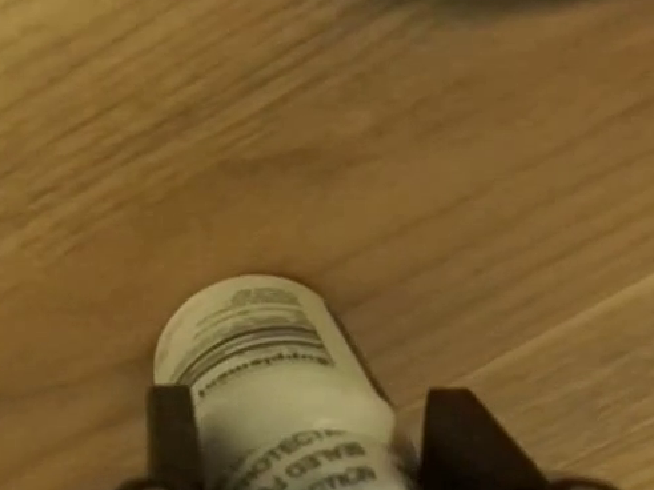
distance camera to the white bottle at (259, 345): 0.189 meters
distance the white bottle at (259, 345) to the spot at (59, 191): 0.058 meters
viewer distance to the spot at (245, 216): 0.221 meters
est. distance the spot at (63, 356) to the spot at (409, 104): 0.096 meters
